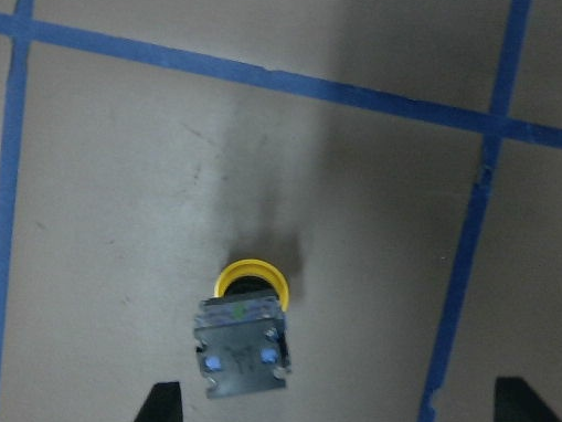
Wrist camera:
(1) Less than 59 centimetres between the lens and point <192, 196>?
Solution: yes
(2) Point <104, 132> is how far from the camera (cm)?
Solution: 25 centimetres
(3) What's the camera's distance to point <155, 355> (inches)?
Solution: 11 inches
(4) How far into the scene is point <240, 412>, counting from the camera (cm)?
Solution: 28 centimetres
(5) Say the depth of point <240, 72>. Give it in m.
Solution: 0.25 metres
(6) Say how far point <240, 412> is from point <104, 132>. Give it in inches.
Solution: 6 inches
